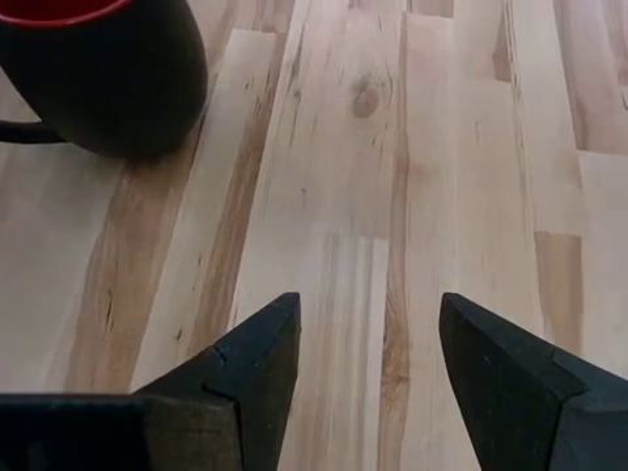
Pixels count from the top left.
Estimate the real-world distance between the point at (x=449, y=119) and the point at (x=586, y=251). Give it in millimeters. 129 mm
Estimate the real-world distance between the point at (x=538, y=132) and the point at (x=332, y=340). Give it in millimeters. 214 mm
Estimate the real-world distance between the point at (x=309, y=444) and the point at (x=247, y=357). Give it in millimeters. 169 mm
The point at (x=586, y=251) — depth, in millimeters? 262 mm
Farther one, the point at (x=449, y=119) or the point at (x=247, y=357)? The point at (x=449, y=119)
